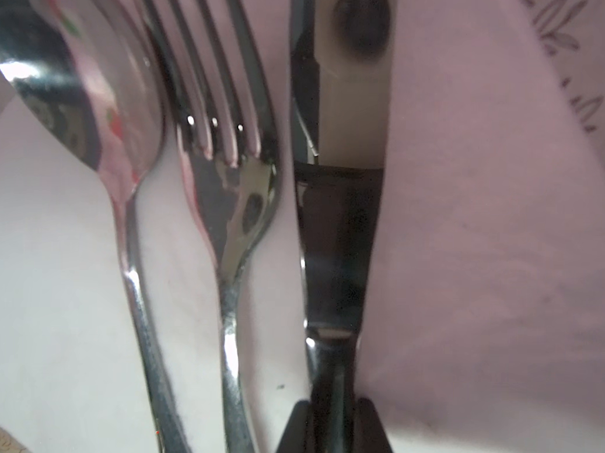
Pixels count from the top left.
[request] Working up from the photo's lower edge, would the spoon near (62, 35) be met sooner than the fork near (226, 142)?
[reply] no
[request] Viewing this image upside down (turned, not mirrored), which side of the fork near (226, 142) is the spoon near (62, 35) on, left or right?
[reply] right
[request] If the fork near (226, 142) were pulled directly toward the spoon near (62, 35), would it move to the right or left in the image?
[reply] left
